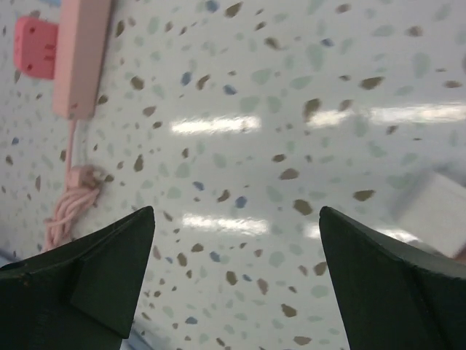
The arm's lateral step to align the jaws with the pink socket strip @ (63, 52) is 20.1 cm to the left.
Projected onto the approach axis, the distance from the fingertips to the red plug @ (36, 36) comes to 23.8 cm.
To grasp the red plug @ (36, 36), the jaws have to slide left.
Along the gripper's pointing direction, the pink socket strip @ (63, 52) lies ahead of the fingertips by 23.9 cm.
